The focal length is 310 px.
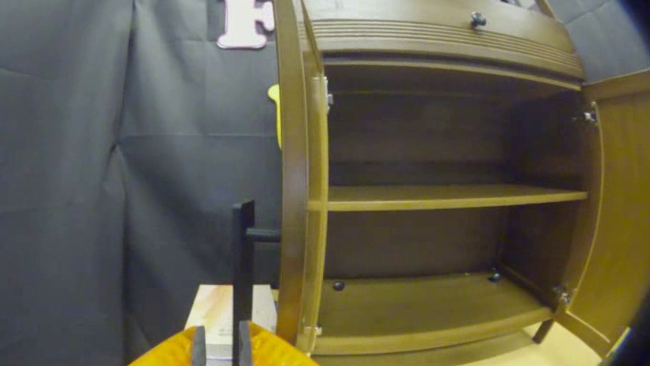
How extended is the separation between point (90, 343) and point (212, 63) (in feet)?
3.706

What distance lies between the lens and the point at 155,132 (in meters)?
0.858

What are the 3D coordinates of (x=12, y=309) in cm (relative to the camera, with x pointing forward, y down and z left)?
(34.8, 34.7, 64.7)

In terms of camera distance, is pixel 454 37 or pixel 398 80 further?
pixel 398 80

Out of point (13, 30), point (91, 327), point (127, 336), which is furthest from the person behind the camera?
point (127, 336)

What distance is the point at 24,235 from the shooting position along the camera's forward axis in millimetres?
419

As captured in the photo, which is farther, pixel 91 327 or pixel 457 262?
pixel 457 262

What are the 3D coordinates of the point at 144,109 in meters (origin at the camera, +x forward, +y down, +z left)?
(0.845, -0.284, 0.578)

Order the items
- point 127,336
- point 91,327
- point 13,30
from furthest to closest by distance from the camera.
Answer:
point 127,336
point 91,327
point 13,30

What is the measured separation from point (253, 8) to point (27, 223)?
1.184 metres

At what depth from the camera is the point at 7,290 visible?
34.6cm

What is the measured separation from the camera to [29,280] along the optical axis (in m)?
0.412

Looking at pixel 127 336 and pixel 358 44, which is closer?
pixel 358 44

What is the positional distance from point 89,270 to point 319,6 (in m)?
0.889

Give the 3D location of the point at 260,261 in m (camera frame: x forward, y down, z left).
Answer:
(0.964, 0.297, 0.201)

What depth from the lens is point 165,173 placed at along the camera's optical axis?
86.8cm

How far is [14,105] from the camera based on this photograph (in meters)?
0.399

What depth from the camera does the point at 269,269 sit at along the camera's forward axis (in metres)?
0.969

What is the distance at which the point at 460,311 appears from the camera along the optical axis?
609 mm

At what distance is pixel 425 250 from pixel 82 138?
104.0cm

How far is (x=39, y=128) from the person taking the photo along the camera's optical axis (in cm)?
47.8

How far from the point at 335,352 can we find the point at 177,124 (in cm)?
86.6

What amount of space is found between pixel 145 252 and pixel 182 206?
0.215 m
